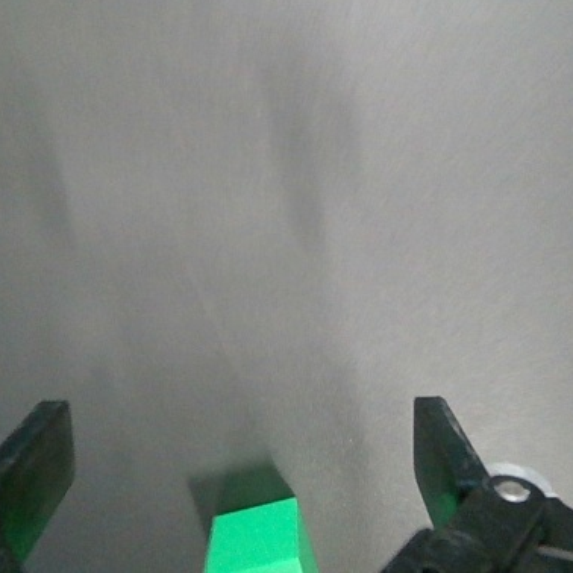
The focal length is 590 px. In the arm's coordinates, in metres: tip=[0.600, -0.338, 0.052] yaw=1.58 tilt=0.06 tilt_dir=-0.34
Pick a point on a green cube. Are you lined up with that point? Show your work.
Green cube: at (263, 538)
Where the gripper would land: (258, 354)
Error right in the picture ~ 0.000 m
Error up in the picture ~ -0.065 m
Picture right, in the arm's axes = (cos(yaw), sin(yaw)) = (cos(1.58), sin(1.58)) = (-0.009, 1.000)
Picture up, in the arm's axes = (-sin(yaw), cos(yaw)) = (-1.000, -0.009)
Move = error right * picture right + error up * picture up = 0.000 * (-0.009, 1.000) + (-0.065) * (-1.000, -0.009) = (0.065, 0.001) m
New position = tip + move = (0.600, -0.338) + (0.065, 0.001) = (0.665, -0.337) m
Length of the move = sqrt(0.065**2 + 0.001**2) = 0.065 m
Lined up (within 0.02 m)? 0.065 >= 0.02, so no
